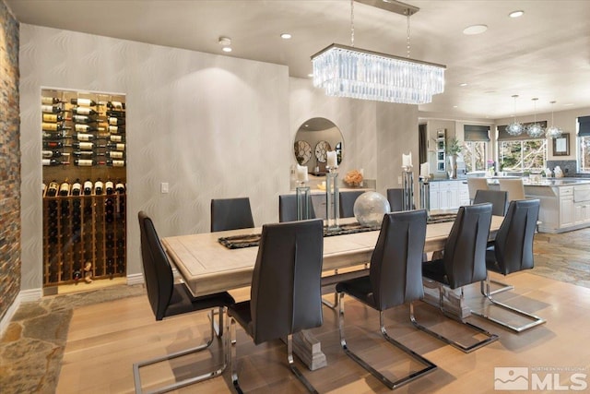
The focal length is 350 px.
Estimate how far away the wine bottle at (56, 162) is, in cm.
402.0
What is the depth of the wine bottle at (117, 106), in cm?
433.2
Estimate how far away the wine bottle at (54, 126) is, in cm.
397.3
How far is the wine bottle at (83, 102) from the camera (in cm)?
421.5
